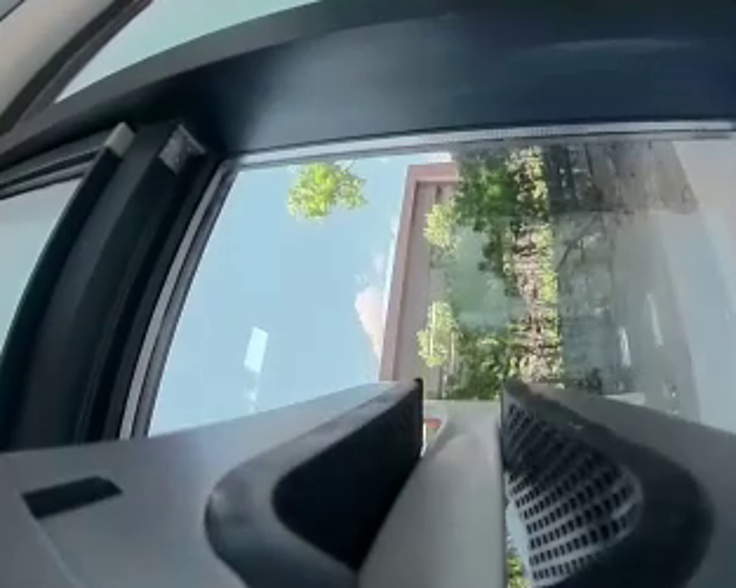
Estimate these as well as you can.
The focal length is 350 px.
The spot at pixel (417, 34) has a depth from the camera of 21.0 cm.
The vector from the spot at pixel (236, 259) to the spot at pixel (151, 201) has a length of 11.0 cm.
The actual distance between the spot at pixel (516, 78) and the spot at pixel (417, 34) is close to 8.7 cm.
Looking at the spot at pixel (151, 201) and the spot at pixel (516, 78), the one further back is the spot at pixel (151, 201).
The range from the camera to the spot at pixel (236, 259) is 38.1 cm.
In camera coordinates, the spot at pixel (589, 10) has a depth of 16.0 cm.
